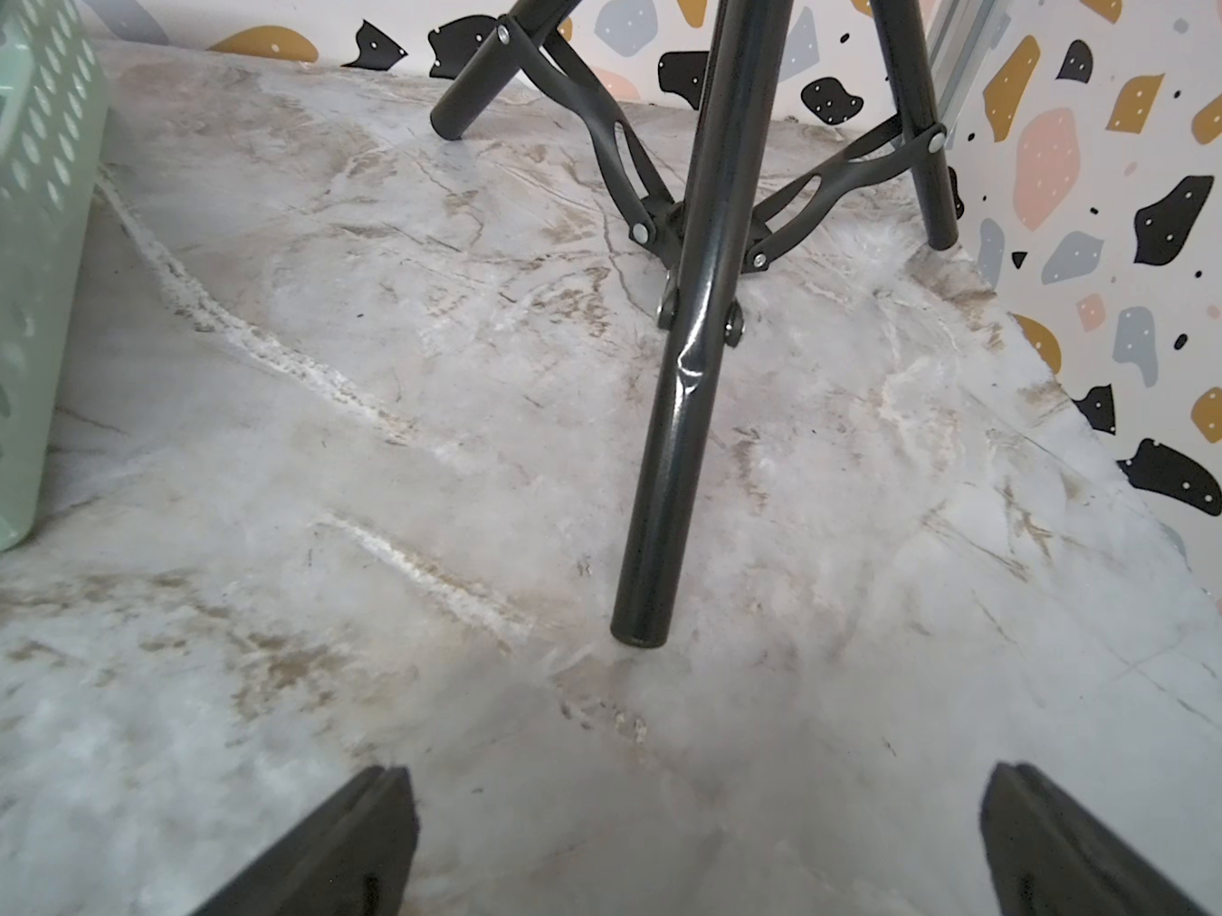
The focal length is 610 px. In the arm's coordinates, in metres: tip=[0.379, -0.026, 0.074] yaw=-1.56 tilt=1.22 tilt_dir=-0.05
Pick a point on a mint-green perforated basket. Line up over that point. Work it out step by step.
Mint-green perforated basket: pixel (1, 264)
Where the gripper would land: (661, 873)
Gap right in the image ≈ -0.190 m
Gap up in the image ≈ 0.114 m
Image right, in the arm's axes = (cos(yaw), sin(yaw)) = (cos(-1.56), sin(-1.56)) = (0.011, -1.000)
Image up, in the arm's axes = (-sin(yaw), cos(yaw)) = (1.000, 0.011)
Move = gap right × image right + gap up × image up = -0.190 × (0.011, -1.000) + 0.114 × (1.000, 0.011) = (0.112, 0.191) m
New position = tip + move = (0.379, -0.026) + (0.112, 0.191) = (0.491, 0.165) m
Length of the move = √(0.112² + 0.191²) = 0.221 m
Already lined up (within 0.02 m)? 0.221 ≥ 0.02, so no
